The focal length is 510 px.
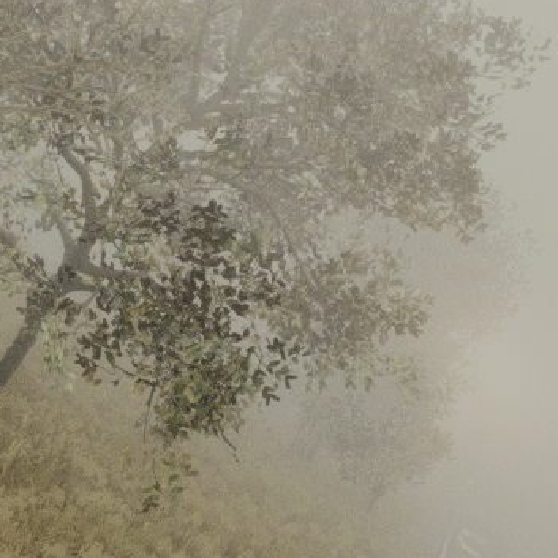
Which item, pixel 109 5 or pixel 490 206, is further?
pixel 490 206

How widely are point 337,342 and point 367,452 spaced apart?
1212 cm

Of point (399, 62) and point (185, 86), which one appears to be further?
point (185, 86)

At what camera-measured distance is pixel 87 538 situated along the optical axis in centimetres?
749

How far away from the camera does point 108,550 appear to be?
303 inches

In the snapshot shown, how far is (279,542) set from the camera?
1292 cm

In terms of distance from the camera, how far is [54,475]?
9.71 meters

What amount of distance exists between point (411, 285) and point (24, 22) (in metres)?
23.4

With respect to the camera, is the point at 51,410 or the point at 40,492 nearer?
the point at 40,492

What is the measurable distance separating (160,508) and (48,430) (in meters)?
2.58

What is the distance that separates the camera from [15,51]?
8.47 meters

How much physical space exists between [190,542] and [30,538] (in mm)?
3769

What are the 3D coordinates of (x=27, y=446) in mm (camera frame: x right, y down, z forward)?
(-4007, 2581, 8728)

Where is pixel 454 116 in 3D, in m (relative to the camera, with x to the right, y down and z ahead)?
(3.56, -3.33, 9.74)

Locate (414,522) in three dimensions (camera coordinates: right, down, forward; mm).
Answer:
(7879, 13555, 31178)

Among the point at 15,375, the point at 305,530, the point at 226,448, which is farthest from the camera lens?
the point at 226,448

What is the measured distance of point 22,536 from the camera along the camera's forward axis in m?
7.08

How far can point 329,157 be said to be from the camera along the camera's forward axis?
1015 centimetres

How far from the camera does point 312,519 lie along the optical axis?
16478 mm

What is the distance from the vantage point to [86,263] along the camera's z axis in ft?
36.7

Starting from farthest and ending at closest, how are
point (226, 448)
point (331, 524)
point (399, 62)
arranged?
point (226, 448)
point (331, 524)
point (399, 62)

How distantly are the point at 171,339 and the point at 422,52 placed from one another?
822 cm
